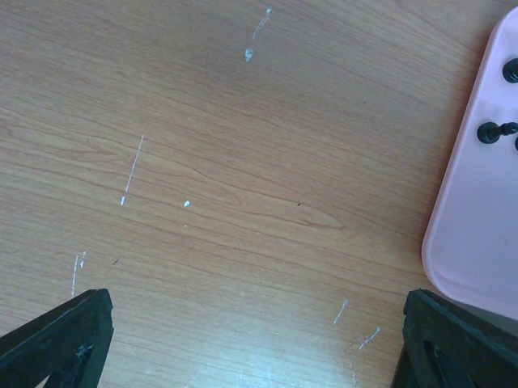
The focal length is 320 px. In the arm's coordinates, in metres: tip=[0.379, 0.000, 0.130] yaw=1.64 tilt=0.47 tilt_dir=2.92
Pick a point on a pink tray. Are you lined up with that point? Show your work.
Pink tray: at (470, 244)
Going straight down, the gripper lands at: (233, 250)
Error right in the picture ≈ 0.173 m
Error up in the picture ≈ 0.000 m
Picture right, in the arm's axes = (cos(yaw), sin(yaw)) = (cos(1.64), sin(1.64)) = (-0.069, 0.998)
Picture up, in the arm's axes = (-sin(yaw), cos(yaw)) = (-0.998, -0.069)
Move = error right × picture right + error up × picture up = 0.173 × (-0.069, 0.998) + 0.000 × (-0.998, -0.069) = (-0.012, 0.173) m
New position = tip + move = (0.379, 0.000) + (-0.012, 0.173) = (0.367, 0.173) m
Distance to move = √((-0.012)² + 0.173²) = 0.173 m
Lined up (within 0.02 m)? 0.173 ≥ 0.02, so no
